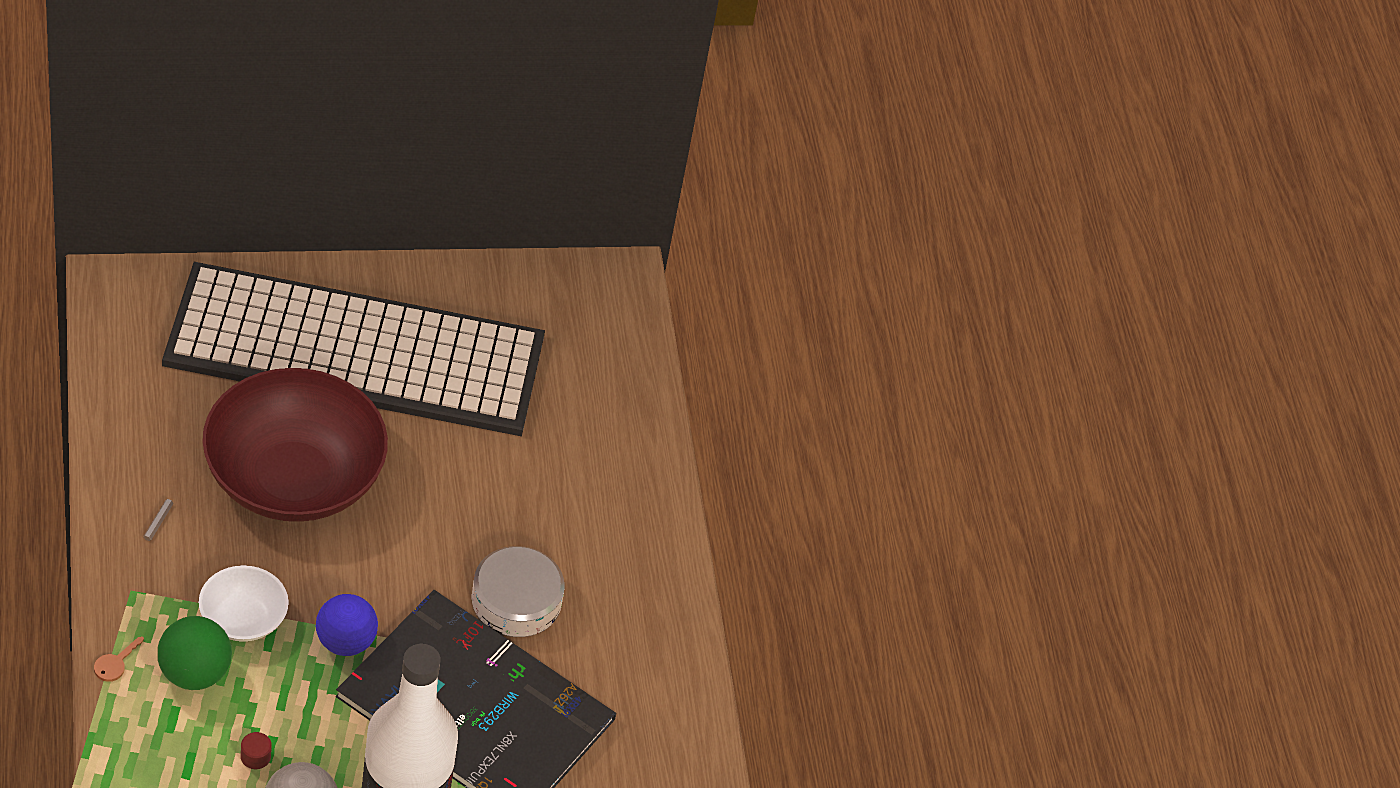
Input: How far away does the key @ column 114, row 663 sit from the point where this was shot in feet?
Output: 9.3
Input: How far away does the bowl @ column 244, row 602 sit from the point where this was shot in feet?
Output: 9.5
Input: How far away does the ball @ column 194, row 653 sit from the point where this was shot in feet?
Output: 9.2
Input: How far away does point column 930, row 679 sit from the point where this was shot in feet?
Output: 12.6
